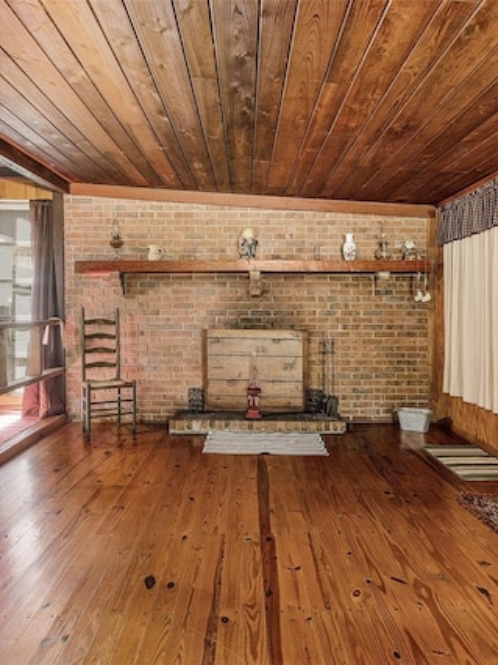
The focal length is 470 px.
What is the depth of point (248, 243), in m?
4.715
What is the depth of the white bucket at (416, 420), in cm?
455.5
